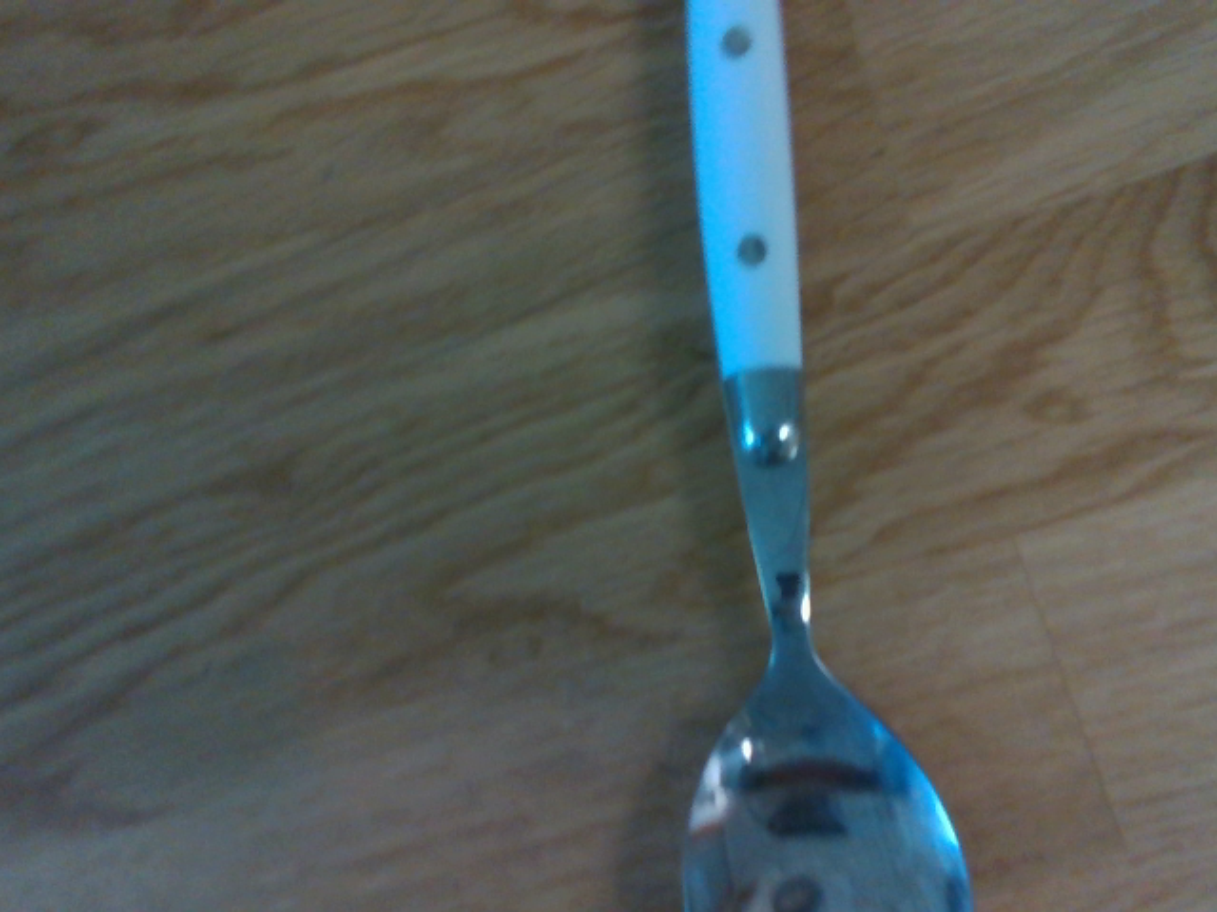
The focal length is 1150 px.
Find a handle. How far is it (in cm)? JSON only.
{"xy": [736, 61], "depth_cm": 19.0}
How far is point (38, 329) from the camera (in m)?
0.21
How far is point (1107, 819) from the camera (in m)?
0.19
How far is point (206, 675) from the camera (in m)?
0.20
